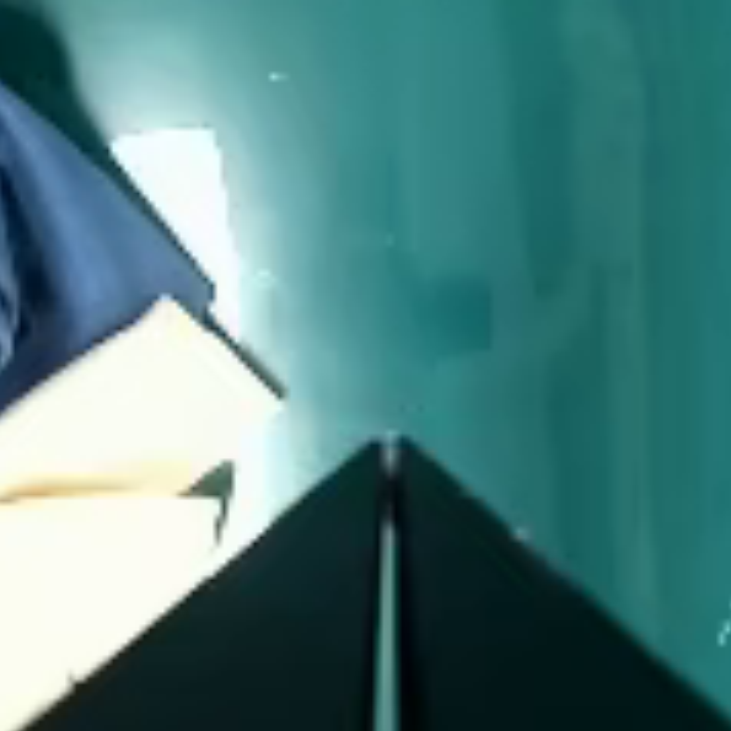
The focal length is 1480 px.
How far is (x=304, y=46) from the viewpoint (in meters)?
0.41

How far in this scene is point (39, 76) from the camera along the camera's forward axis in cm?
41.6

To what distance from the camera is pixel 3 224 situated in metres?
0.40

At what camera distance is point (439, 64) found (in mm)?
413

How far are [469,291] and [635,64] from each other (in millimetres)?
80

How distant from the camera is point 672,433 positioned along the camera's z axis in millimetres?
421

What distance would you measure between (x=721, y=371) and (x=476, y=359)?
0.07 metres

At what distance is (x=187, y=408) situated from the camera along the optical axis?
0.42 m

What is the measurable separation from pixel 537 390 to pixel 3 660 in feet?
0.55

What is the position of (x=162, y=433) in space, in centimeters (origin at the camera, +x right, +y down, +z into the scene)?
(-5.7, 1.9, 41.6)

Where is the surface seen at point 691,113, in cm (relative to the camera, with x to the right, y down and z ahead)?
(9.2, -7.1, 41.3)

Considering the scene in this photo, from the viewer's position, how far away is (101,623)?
41.6 cm

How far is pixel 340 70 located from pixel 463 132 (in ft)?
0.13

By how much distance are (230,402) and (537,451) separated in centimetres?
8.9

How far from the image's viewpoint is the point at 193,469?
421 millimetres

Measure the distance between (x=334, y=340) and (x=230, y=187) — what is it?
0.173ft

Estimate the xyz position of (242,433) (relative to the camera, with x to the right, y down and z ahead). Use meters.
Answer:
(-0.035, 0.019, 0.423)

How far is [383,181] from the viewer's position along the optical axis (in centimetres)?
41.6
